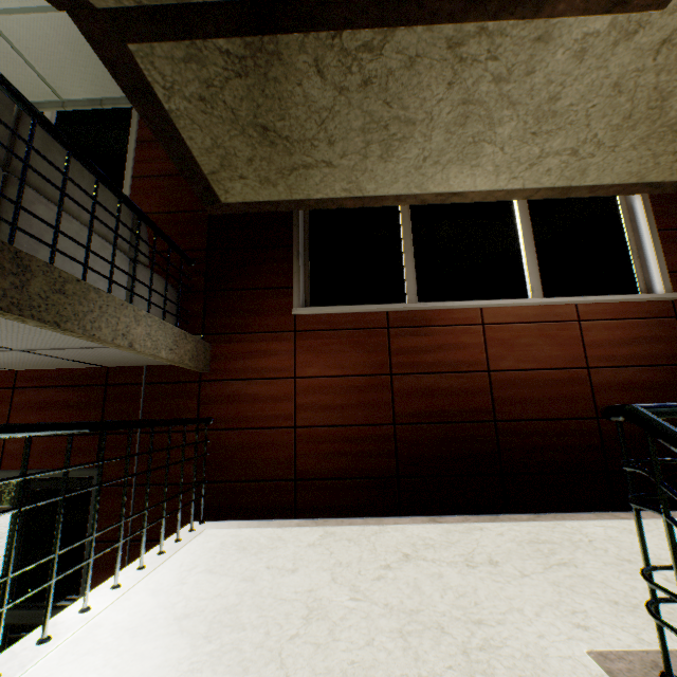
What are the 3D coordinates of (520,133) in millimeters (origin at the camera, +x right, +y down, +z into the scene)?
(1588, -1781, 2945)

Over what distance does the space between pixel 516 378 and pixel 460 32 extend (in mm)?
2889

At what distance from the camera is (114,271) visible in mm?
2674

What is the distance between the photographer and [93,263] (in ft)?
8.04

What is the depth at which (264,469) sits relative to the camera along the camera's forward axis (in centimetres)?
335

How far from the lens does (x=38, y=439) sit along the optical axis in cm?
349

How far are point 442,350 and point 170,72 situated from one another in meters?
3.22

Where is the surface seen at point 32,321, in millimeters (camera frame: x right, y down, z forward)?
(-1445, -82, 1598)

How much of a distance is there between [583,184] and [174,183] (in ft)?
15.3

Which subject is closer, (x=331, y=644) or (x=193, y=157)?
(x=331, y=644)

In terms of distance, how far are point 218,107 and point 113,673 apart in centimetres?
335

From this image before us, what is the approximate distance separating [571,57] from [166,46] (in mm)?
2698

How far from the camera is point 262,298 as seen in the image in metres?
3.74

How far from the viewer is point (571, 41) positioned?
2.21 meters

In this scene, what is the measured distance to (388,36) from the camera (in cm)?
215

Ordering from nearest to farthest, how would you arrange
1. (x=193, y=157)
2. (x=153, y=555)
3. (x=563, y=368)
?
(x=153, y=555) → (x=193, y=157) → (x=563, y=368)

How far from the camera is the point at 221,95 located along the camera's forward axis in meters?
2.51

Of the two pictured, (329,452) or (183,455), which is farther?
(329,452)

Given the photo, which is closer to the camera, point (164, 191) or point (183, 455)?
point (183, 455)

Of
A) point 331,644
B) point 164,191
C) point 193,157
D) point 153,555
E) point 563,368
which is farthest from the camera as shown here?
point 164,191

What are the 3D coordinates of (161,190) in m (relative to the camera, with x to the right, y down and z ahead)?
(-2.13, -1.77, 4.07)

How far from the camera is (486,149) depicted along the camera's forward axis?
10.2 feet

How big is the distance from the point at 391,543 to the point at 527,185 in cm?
374
